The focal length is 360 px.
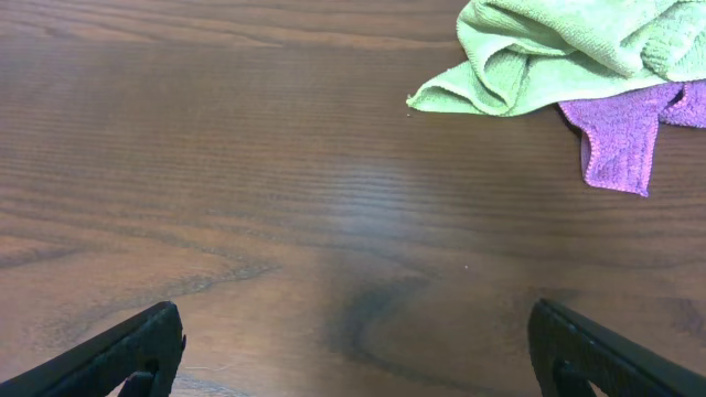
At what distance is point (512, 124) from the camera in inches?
9.44

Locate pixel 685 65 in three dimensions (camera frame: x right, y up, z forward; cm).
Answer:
(20.3, 7.9, 21.5)

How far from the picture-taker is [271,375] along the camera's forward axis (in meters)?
0.169

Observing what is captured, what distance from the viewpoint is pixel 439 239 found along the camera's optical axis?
0.657 feet

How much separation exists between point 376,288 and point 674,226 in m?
0.173

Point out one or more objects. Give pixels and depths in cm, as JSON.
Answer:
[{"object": "green cloth", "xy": [552, 49], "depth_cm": 22.6}, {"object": "purple cloth", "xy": [618, 137], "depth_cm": 20.5}]

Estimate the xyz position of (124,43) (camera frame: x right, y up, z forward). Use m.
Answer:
(-0.185, 0.126, 0.290)

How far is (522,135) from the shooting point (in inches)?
9.25

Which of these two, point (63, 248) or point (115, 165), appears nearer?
point (63, 248)

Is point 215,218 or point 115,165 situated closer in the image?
point 215,218

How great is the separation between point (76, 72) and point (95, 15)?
0.070 metres

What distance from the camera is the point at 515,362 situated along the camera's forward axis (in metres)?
0.169

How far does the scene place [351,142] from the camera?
235 mm

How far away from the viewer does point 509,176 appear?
219 millimetres

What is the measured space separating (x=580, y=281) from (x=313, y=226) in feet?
0.480

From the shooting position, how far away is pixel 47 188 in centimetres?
22.3

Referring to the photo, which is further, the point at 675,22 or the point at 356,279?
the point at 675,22

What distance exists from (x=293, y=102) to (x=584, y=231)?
20.0 cm
